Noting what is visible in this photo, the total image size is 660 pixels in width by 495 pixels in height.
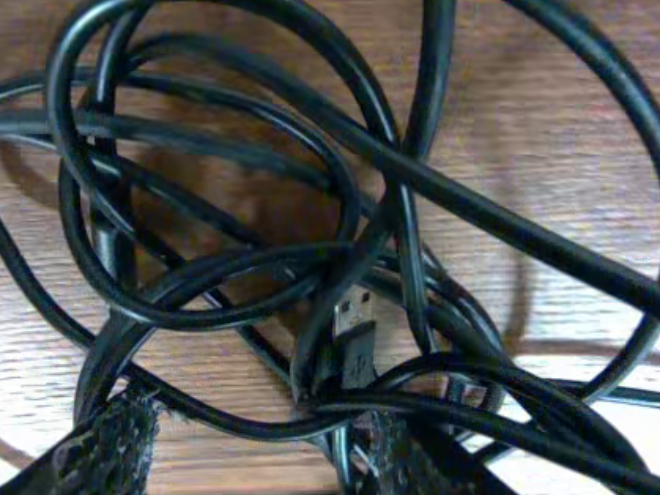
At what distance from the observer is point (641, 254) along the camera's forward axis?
11.8 centimetres

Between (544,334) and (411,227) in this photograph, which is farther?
(544,334)

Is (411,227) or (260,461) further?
(260,461)

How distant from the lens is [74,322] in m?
0.106

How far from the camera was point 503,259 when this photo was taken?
0.386 ft

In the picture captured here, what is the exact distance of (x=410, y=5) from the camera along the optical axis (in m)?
0.099

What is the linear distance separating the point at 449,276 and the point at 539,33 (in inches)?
2.04

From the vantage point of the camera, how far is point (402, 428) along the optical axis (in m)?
0.086

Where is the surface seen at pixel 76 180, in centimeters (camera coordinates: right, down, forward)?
(-4.6, -1.2, 8.9)

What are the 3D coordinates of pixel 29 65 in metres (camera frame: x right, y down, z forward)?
(-0.060, -0.036, 0.095)

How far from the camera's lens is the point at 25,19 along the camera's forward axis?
3.65 inches

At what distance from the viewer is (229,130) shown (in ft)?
0.354

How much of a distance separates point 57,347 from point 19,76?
6.0 centimetres

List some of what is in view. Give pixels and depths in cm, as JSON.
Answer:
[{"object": "USB plug", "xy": [353, 317], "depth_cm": 11.0}]

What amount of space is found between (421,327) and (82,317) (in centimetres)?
7.4

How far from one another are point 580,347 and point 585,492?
0.041 meters

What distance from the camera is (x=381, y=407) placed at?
0.297ft
